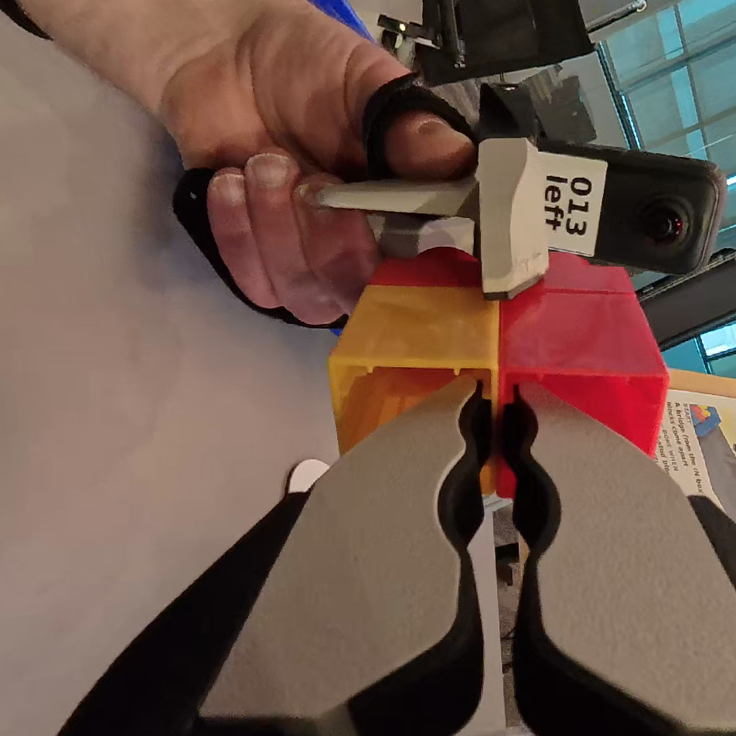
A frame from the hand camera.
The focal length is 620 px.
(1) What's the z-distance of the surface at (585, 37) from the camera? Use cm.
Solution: 122
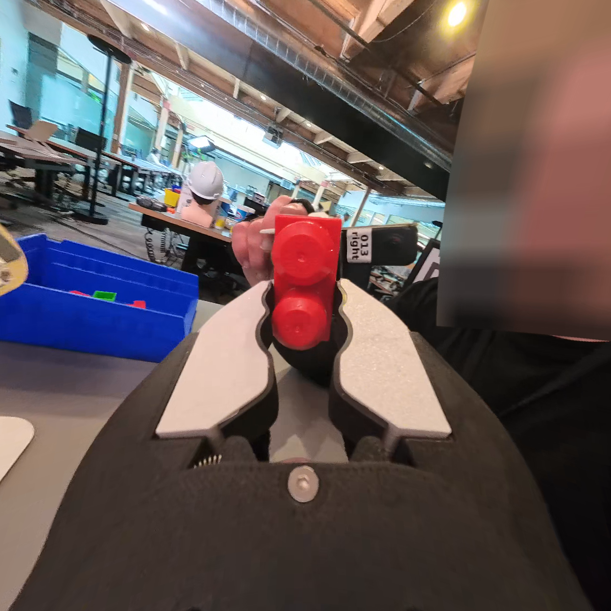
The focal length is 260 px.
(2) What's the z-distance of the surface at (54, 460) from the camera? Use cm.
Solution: 26
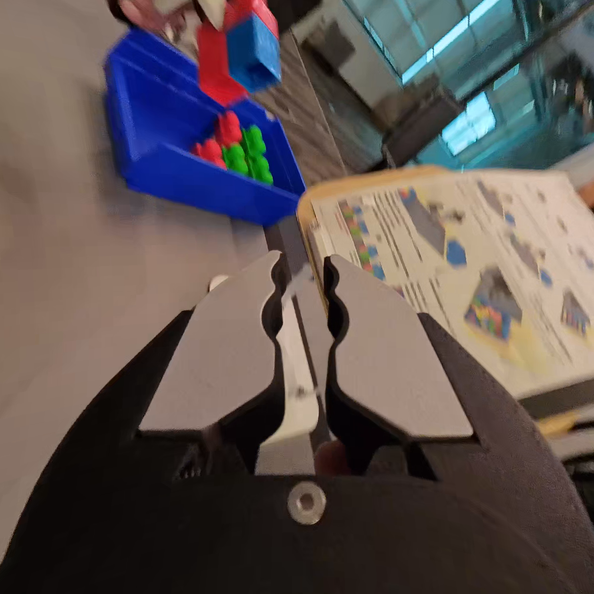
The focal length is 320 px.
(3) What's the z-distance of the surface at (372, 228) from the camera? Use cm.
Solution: 39
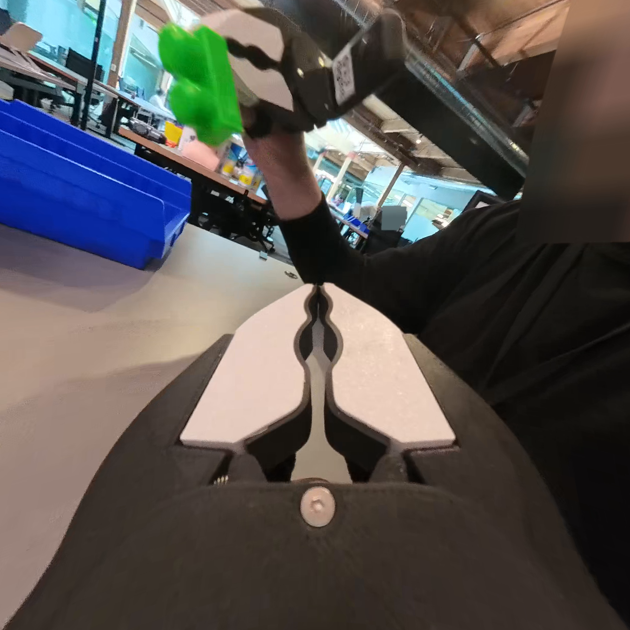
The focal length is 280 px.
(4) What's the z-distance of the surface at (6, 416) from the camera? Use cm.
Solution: 18
